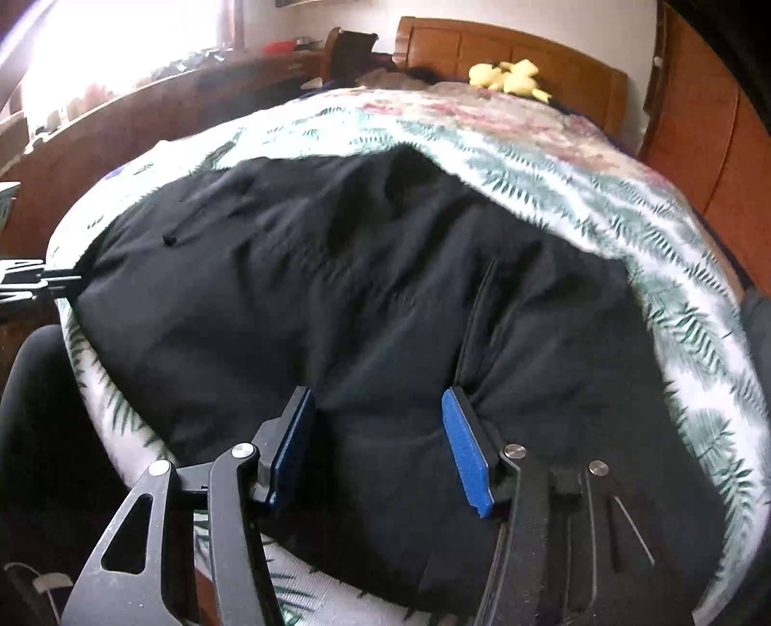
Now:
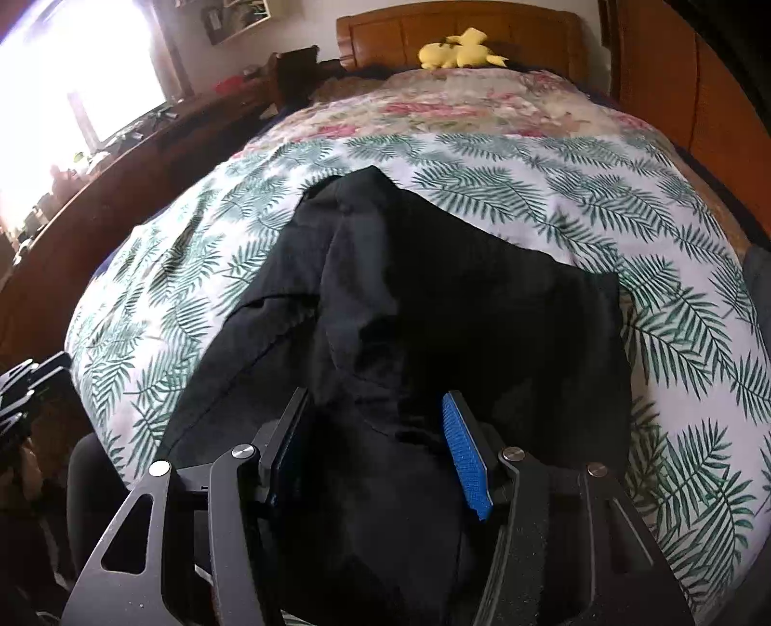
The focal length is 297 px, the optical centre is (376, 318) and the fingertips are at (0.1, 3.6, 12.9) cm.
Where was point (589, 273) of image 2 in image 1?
[612, 261]
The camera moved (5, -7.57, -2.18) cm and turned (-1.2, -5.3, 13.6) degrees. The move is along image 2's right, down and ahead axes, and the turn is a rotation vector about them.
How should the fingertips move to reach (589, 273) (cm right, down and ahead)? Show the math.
In image 1: (612, 261)
Lens distortion: too large to triangulate
Estimated depth ≈ 22.0 cm
Right of the camera ≈ 19.7 cm
Down from the camera ≈ -4.2 cm
Offset = (right, down, depth) − fingertips = (19.7, -4.2, 22.0) − (0.1, 3.6, 12.9) = (19.6, -7.8, 9.1) cm
If I closed now, would that point be between the fingertips? no
